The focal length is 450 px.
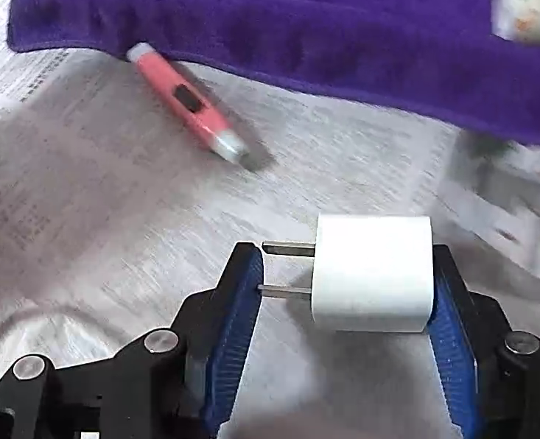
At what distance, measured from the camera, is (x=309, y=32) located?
0.155 metres

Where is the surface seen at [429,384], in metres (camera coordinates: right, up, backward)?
(0.043, -0.049, -0.119)

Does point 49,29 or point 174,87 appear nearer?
point 174,87

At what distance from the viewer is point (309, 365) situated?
130 mm

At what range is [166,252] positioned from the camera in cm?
15.8

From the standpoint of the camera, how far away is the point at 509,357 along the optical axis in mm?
72

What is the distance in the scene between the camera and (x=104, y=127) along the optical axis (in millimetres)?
196

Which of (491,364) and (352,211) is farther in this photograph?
(352,211)

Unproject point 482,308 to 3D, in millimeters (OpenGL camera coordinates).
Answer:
(44, -20, -87)

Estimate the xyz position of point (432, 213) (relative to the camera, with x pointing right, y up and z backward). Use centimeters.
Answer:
(5.4, 0.1, -14.5)

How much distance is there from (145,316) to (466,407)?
107mm

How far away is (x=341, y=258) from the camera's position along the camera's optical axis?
10.4cm

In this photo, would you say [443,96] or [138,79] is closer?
[443,96]

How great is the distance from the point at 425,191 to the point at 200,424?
11.1 centimetres

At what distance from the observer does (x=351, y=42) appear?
14.9cm

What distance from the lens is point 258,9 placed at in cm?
15.8

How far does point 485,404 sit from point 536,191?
0.101 metres

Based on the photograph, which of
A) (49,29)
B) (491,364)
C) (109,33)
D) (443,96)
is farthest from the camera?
(49,29)

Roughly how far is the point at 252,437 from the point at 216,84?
0.143 meters

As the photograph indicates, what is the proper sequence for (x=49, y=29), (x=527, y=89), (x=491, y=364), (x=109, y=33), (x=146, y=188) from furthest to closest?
(x=49, y=29) > (x=109, y=33) > (x=146, y=188) > (x=527, y=89) > (x=491, y=364)

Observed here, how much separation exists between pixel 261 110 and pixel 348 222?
8.9 centimetres

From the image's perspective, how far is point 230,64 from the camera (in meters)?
0.185

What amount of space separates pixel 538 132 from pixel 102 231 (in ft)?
0.546
